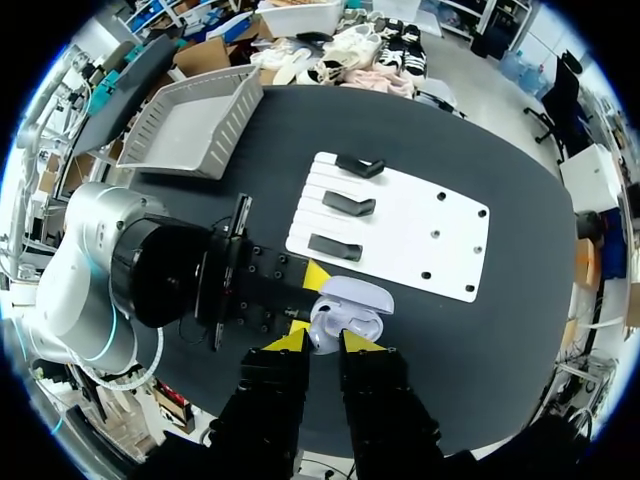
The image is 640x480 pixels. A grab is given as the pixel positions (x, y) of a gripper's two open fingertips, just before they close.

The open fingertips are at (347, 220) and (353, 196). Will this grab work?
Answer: Yes

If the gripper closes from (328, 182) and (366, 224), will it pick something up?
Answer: No

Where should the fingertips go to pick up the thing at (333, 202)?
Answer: [[343, 222], [351, 194]]

